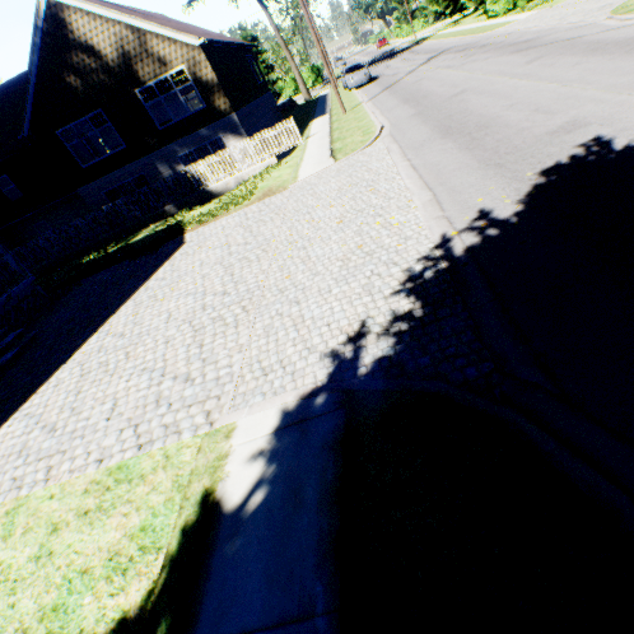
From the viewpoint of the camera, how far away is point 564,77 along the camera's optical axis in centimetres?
1020

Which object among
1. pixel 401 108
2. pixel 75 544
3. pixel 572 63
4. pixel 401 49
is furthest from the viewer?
pixel 401 49

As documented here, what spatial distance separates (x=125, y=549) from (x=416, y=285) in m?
4.32

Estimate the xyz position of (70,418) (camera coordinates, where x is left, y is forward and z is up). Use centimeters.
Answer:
(391, 697, -159)

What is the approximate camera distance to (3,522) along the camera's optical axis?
5540mm

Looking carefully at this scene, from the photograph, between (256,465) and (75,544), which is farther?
(75,544)

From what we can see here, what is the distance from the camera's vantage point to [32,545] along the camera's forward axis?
4931 millimetres

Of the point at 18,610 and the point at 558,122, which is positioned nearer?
the point at 18,610

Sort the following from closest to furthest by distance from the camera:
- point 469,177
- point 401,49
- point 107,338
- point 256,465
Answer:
1. point 256,465
2. point 469,177
3. point 107,338
4. point 401,49

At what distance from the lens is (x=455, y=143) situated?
964cm

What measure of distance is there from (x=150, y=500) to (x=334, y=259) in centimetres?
448

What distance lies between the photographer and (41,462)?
6.26 meters

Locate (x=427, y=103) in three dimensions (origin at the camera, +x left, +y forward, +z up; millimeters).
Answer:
(-4311, 15054, 8308)

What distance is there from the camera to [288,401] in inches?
184

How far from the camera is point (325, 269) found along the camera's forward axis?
7.07 meters

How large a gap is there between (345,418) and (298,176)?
11.4m

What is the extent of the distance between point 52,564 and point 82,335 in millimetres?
6683

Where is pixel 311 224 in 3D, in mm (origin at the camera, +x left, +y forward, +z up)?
(102, 9347, 2156)

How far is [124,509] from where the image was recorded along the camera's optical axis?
4.68 metres

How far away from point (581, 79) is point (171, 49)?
1845 cm

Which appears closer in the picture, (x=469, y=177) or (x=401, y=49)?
(x=469, y=177)

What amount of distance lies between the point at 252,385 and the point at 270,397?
505mm

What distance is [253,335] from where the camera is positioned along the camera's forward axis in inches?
253
